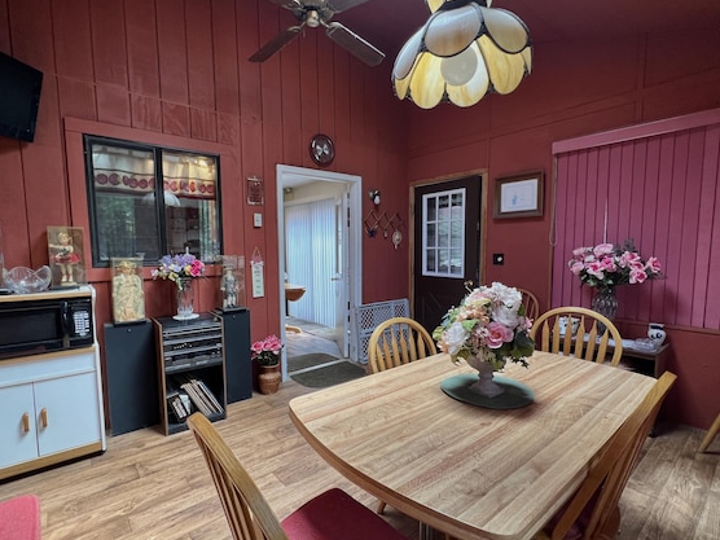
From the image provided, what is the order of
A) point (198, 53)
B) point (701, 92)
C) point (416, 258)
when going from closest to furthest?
point (701, 92) → point (198, 53) → point (416, 258)

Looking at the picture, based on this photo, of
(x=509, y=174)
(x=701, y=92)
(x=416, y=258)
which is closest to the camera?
(x=701, y=92)

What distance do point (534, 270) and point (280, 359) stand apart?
253cm

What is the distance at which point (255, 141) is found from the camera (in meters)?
3.26

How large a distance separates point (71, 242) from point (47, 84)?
102 centimetres

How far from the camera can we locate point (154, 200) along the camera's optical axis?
279cm

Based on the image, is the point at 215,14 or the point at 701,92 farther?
the point at 215,14

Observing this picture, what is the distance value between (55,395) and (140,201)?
4.71 ft

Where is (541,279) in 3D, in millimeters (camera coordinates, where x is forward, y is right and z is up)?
(3299, 1667, -91)

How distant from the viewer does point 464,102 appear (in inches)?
63.4

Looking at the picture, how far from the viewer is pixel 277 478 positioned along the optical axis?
200 cm

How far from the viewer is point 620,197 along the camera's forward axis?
2.82 metres

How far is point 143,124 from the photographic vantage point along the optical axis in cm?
270

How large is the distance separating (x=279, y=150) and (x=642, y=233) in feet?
10.2

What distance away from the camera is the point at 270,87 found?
332 centimetres

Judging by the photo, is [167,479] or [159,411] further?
[159,411]

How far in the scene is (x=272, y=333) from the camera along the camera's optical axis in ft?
11.3

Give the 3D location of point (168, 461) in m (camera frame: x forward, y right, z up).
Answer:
(2.17, -1.18, -1.19)

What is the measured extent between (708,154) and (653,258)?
74 cm

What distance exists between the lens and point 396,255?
14.4 feet

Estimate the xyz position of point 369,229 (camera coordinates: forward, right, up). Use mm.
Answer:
(4120, 109, 450)

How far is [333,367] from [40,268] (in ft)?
8.59

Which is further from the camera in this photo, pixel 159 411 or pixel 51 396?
pixel 159 411
